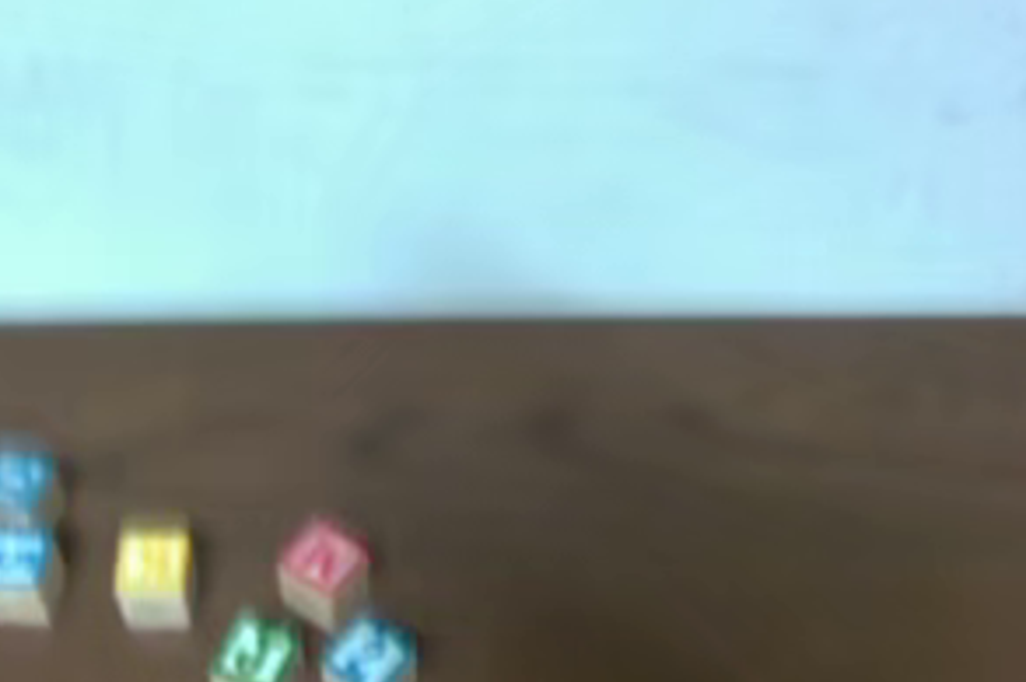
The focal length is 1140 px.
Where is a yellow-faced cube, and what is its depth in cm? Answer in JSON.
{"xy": [155, 540], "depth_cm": 50.6}
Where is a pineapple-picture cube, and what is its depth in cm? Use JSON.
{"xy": [257, 662], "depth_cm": 47.3}
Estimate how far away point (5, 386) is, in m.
0.60
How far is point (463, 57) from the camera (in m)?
0.51
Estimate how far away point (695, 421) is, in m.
0.60
